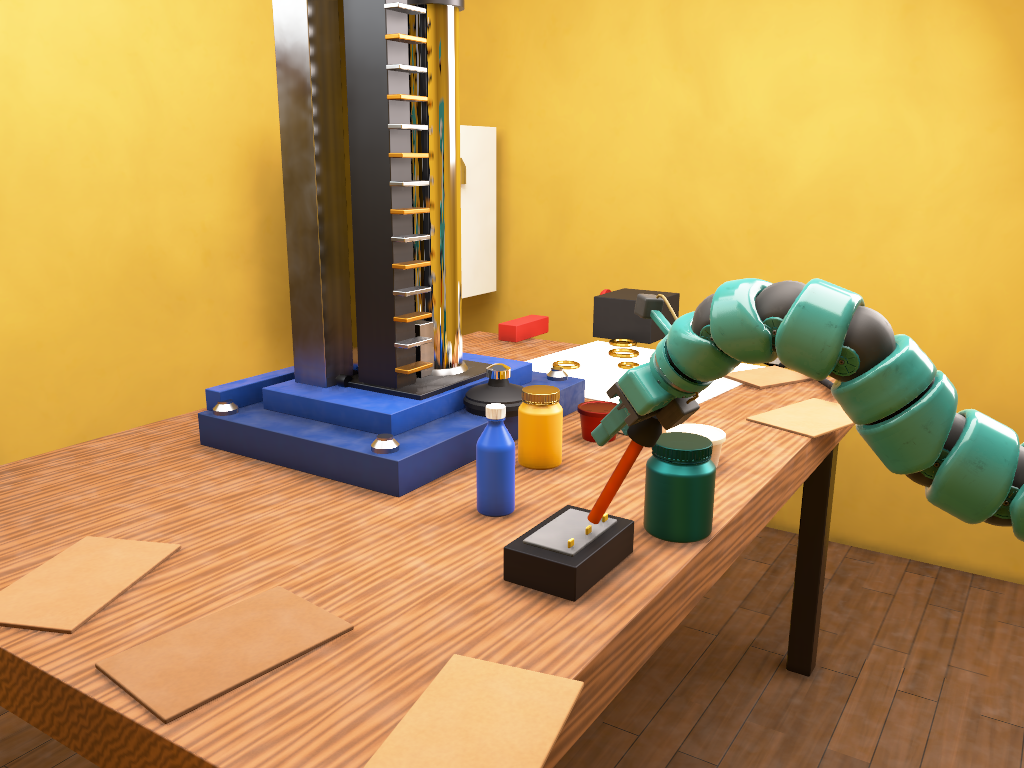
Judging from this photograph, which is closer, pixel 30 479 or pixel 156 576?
pixel 156 576

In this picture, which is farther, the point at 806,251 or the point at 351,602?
the point at 806,251

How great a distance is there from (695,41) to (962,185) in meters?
0.938

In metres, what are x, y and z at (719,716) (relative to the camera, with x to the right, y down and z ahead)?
(0.477, 0.764, 2.002)

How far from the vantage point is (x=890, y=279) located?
2.650 meters

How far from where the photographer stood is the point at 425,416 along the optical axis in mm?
1483

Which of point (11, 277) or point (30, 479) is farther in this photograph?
point (11, 277)

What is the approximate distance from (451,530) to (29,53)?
1905 millimetres

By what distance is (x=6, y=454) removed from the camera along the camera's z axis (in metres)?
2.362

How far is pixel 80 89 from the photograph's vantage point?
2.394 metres

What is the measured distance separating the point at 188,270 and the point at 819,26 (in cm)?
208.2

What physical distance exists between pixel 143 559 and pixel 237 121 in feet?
6.881

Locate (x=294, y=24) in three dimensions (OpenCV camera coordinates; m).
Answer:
(-0.354, -0.586, 1.419)

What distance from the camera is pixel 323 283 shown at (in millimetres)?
1514

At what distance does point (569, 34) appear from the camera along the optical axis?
3.045m

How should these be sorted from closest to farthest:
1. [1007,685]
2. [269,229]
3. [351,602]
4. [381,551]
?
1. [351,602]
2. [381,551]
3. [1007,685]
4. [269,229]

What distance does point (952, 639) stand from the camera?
2.328 m

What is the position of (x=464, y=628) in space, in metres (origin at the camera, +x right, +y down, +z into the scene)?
(-0.052, 0.269, 0.957)

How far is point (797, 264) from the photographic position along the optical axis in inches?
109.84

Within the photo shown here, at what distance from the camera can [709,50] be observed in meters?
2.798

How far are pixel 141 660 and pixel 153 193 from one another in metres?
2.067

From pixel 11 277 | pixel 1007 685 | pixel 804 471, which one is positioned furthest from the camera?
pixel 11 277

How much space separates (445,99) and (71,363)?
5.131 ft
